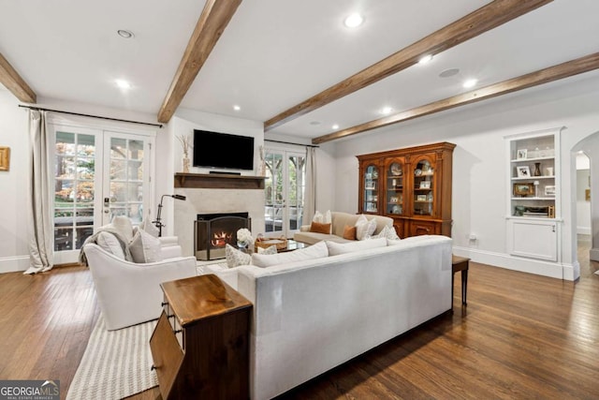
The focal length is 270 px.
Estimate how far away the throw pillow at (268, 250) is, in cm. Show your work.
Opposite edges: (257, 251), (277, 249)
Real span ≈ 16.5 cm
Span in the image = sqrt((277 - 257)^2 + (251 - 249)^2) = 20 px
Depth = focal length * real span / span in the image = 270 * 16.5 / 20 = 222.8 cm
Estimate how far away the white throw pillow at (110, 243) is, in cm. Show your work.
Opposite edges: (96, 239), (126, 258)
Real span ≈ 31.9 cm
Span in the image = sqrt((126 - 96)^2 + (258 - 239)^2) = 36 px
Depth = focal length * real span / span in the image = 270 * 31.9 / 36 = 239.2 cm
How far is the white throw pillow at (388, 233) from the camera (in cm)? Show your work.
Opposite edges: (373, 236), (399, 238)
Real span ≈ 29.3 cm
Span in the image = sqrt((399 - 373)^2 + (238 - 236)^2) = 26 px
Depth = focal length * real span / span in the image = 270 * 29.3 / 26 = 304.3 cm
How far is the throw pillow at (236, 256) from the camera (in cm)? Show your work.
Opposite edges: (225, 257), (251, 257)
Real span ≈ 21.1 cm
Span in the image = 251 - 225 = 26 px
Depth = focal length * real span / span in the image = 270 * 21.1 / 26 = 219.1 cm
